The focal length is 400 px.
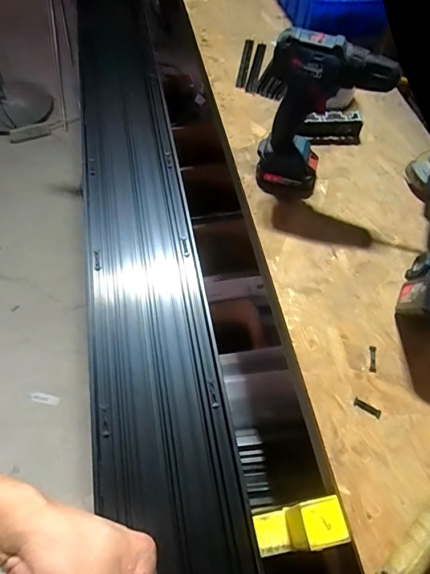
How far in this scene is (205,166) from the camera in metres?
1.220

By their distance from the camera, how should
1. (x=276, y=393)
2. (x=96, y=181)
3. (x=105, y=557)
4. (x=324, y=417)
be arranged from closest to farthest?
(x=105, y=557), (x=324, y=417), (x=96, y=181), (x=276, y=393)

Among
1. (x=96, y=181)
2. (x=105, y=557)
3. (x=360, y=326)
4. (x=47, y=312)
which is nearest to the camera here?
(x=105, y=557)

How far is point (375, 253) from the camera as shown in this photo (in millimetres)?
590

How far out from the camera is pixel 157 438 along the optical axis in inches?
17.46

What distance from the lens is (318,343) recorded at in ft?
1.679

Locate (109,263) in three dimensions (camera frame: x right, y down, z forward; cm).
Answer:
(-14.7, -3.3, 55.3)

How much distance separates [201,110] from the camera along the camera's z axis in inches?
65.13

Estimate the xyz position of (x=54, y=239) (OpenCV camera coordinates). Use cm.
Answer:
(-71.0, -21.1, 175.5)

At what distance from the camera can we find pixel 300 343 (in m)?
0.509

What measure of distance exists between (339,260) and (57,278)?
4.516ft

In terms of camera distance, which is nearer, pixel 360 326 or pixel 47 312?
pixel 360 326

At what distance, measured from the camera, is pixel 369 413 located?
0.468 m

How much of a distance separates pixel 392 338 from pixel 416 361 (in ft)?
0.129

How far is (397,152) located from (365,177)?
0.096 m

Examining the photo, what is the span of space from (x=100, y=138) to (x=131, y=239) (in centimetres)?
22.7

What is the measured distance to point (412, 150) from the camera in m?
0.718

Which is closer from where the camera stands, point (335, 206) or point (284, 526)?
point (284, 526)

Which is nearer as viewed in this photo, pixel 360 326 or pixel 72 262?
pixel 360 326

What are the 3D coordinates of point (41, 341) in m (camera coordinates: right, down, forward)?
(-0.670, 0.210, 1.530)

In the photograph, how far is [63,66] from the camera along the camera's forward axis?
85.28 inches

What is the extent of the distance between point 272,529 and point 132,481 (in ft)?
0.654

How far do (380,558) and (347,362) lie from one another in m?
0.204
